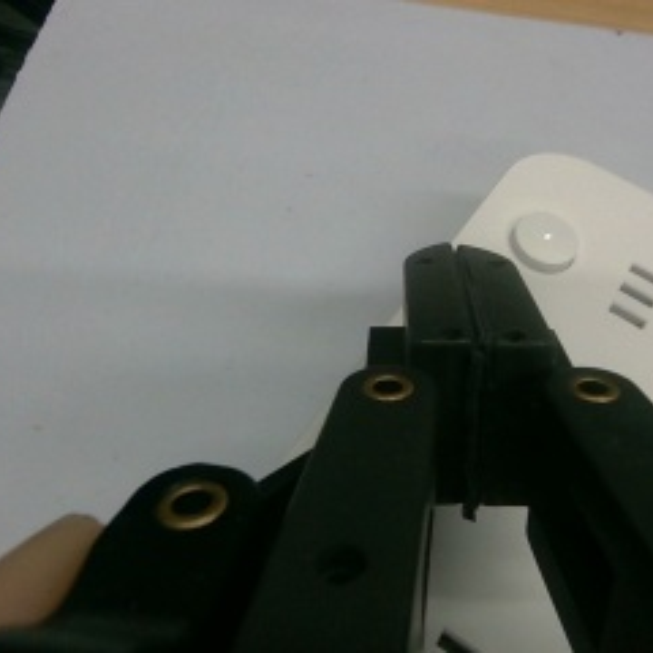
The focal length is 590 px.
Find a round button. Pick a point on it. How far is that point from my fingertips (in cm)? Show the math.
Where the fingertips would meet: at (463, 337), depth ~ 11.2 cm
Round button: at (545, 240), depth ~ 13.1 cm
Ahead = object depth - fingertip depth = 13.1 - 11.2 = 1.9 cm
Right of the fingertips ~ 2.0 cm
Down from the fingertips ~ -2.1 cm
Distance = sqrt(ahead**2 + right**2 + down**2) = sqrt(1.9**2 + 2.0**2 + (-2.1)**2) = 3.5 cm
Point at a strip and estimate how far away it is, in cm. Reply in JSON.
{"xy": [651, 355], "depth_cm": 12.2}
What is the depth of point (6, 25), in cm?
104.2
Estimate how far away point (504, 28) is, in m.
0.229
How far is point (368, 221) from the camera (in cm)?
16.8
